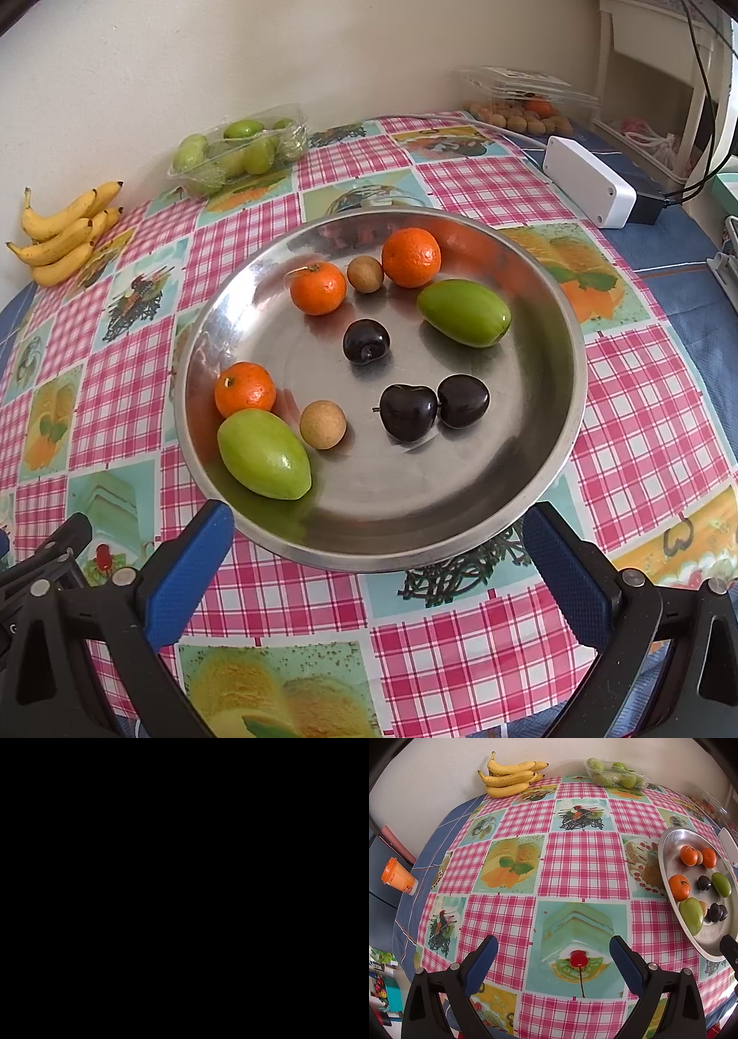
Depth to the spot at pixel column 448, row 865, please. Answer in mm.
270 millimetres
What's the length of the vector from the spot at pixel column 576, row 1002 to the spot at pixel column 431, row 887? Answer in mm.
382 millimetres
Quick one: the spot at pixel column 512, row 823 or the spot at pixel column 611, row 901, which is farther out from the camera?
the spot at pixel column 512, row 823
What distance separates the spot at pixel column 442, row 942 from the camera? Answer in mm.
189 millimetres
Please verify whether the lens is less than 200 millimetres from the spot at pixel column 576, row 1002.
yes
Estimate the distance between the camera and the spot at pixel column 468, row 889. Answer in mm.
219 millimetres
